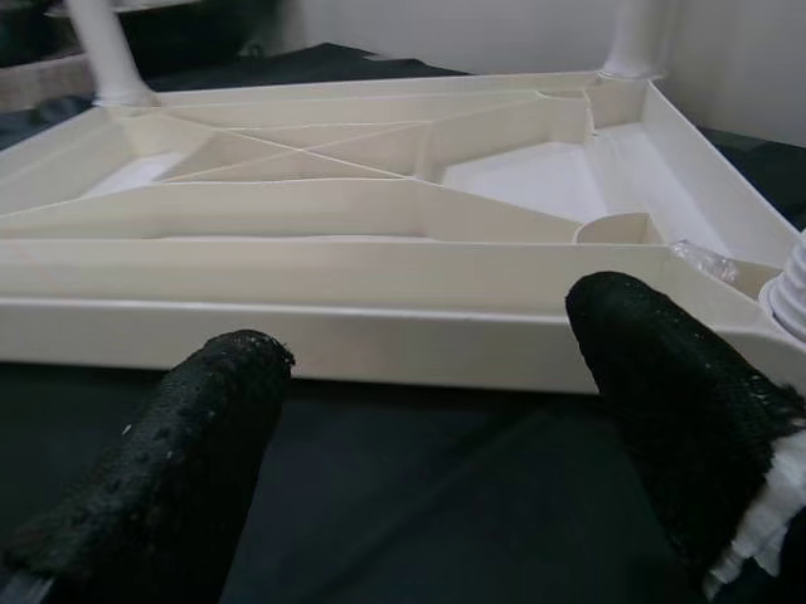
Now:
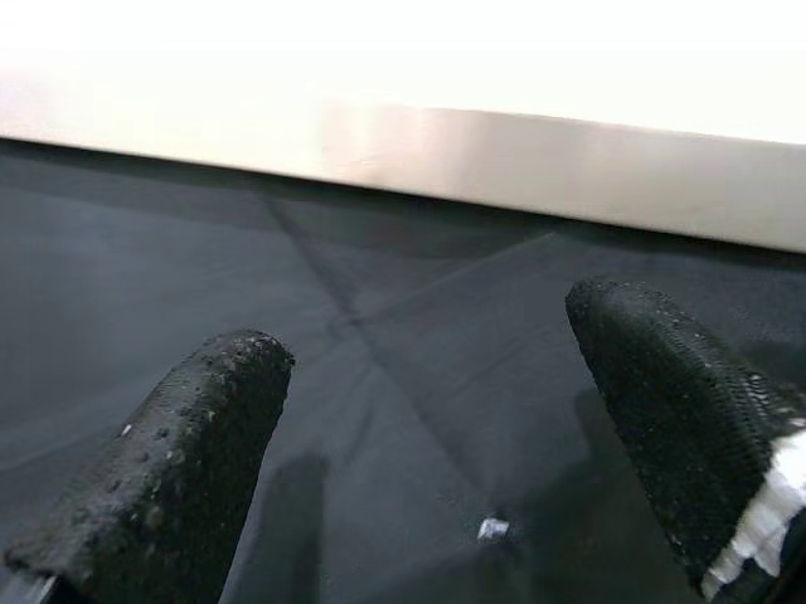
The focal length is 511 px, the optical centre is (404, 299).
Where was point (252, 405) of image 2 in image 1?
on the gripper
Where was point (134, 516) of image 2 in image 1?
on the gripper
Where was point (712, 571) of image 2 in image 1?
on the gripper
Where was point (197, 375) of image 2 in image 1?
on the gripper
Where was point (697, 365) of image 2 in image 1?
on the gripper
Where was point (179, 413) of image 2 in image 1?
on the gripper
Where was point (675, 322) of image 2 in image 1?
on the gripper
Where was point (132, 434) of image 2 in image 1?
on the gripper
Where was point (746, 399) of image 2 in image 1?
on the gripper
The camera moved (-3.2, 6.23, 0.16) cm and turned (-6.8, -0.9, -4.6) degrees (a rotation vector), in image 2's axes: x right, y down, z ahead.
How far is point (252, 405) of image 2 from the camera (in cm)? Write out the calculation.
Match in image 1: it moves with the camera, so can't triangulate
Depth by eye ≈ 8.2 cm
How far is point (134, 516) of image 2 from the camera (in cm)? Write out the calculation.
Match in image 1: it moves with the camera, so can't triangulate
Depth by eye ≈ 5.6 cm
